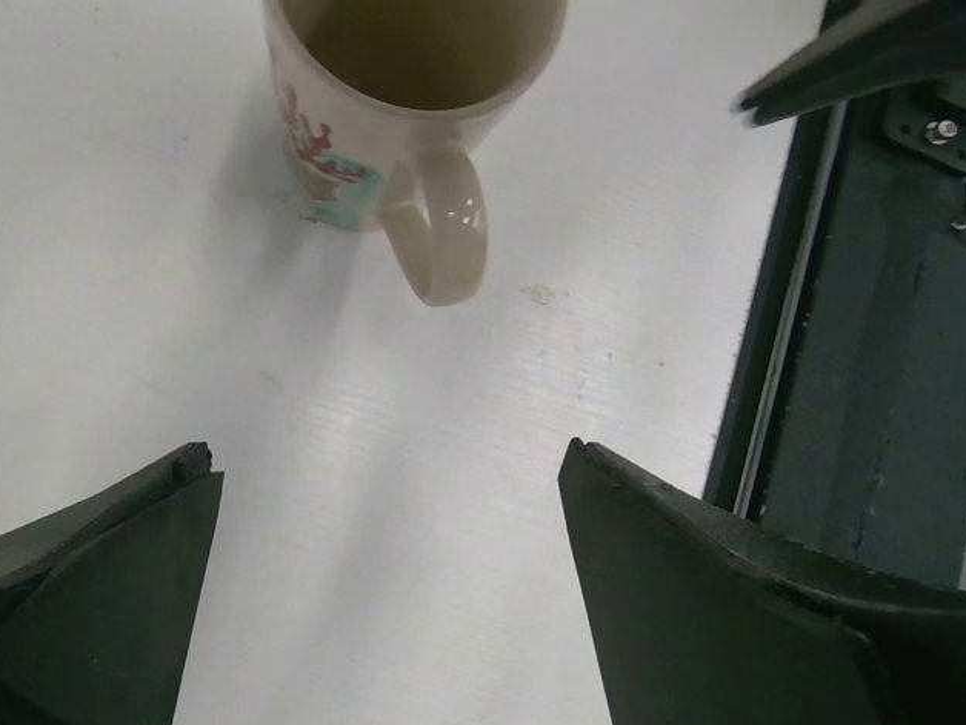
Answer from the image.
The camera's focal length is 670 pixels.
**Can you see if the handle is left of the fingertips? Return JSON.**
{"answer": false}

**Would moving the gripper 17 centimeters in its pointing direction leave it still before the handle? Return JSON.**
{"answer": false}

